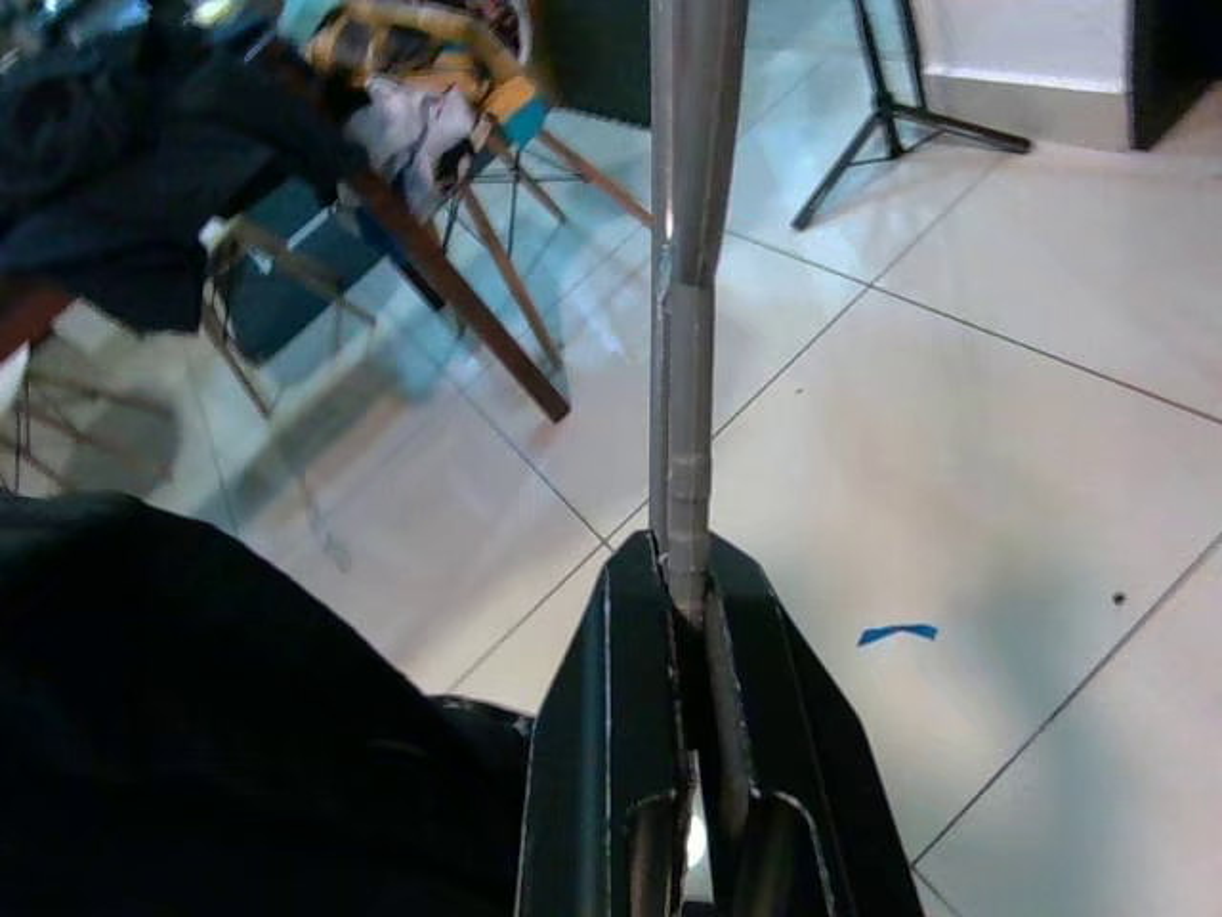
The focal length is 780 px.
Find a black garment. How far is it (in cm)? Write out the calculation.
Position in the image: (117, 239)
Edges: (124, 321), (247, 67)
Size in the image = √((247 − 124)² + (321 − 67)²) = 282 px
True size ≈ 33.5 cm
Distance from the camera = focal length × true size / size in the image = 780 × 33.5 / 282 = 92.7 cm
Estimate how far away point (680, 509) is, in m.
0.086
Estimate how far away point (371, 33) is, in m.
1.095
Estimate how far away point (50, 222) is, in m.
0.859
